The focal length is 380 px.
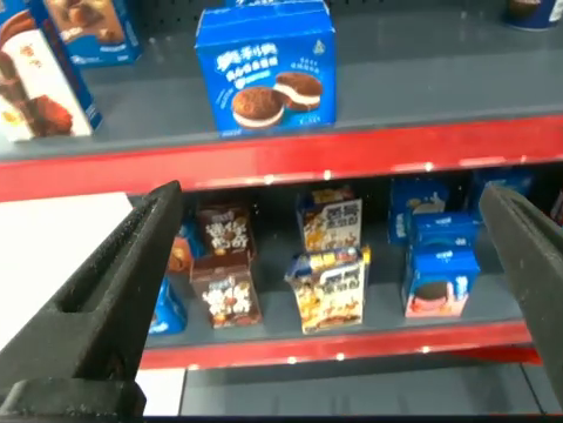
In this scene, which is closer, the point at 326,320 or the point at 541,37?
the point at 541,37

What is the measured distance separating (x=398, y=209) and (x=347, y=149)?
0.39 m

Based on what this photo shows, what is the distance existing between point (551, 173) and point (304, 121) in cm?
61.3

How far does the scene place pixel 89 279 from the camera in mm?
88

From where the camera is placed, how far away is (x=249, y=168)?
14.14 inches

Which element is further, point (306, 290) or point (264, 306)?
point (264, 306)

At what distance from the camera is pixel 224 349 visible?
67.8 centimetres

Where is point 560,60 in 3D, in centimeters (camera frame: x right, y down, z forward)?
(29.5, -16.0, 40.1)

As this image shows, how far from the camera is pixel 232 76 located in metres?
0.31

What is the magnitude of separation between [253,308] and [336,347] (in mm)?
157

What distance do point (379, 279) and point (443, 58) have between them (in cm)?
41.2

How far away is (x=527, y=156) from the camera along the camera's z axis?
346mm

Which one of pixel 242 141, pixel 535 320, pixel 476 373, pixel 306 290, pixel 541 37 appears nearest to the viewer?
pixel 535 320

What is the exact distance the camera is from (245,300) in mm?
643

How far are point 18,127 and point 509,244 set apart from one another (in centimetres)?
43.7

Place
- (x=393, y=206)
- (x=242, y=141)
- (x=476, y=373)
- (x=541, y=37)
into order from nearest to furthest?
(x=242, y=141) → (x=541, y=37) → (x=393, y=206) → (x=476, y=373)

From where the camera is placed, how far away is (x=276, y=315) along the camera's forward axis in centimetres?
70.2

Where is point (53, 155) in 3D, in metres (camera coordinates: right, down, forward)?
(-0.213, -0.052, 0.376)

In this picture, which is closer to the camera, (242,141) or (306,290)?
(242,141)

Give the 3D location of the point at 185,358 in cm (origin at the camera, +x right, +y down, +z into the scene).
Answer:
(-16.8, 26.0, 69.3)

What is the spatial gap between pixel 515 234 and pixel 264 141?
26.8 centimetres

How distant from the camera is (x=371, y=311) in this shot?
673 mm

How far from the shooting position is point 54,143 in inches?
15.20
